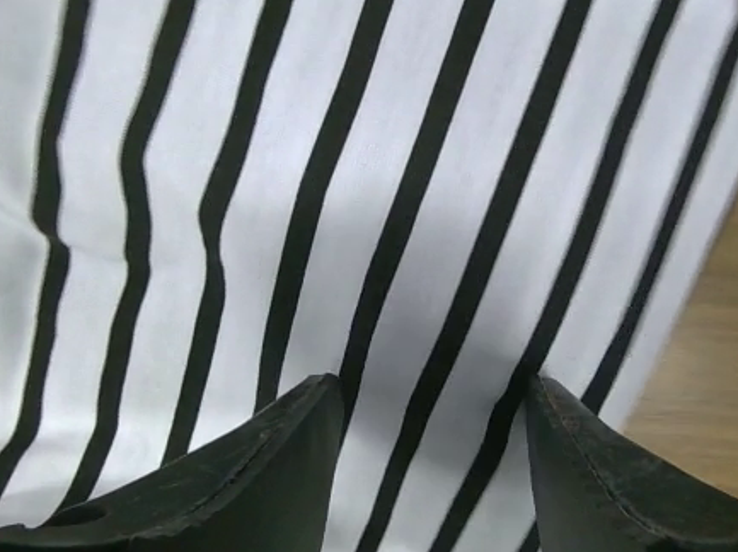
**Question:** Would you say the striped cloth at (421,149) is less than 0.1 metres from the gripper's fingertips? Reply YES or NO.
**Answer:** YES

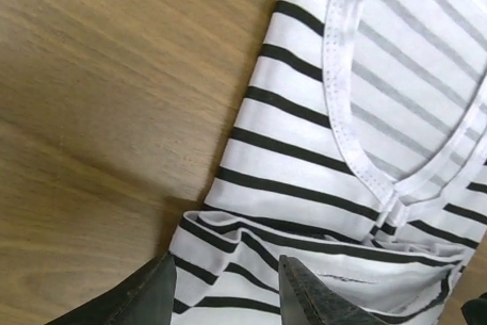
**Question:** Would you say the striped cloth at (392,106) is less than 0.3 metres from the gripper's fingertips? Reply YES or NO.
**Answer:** YES

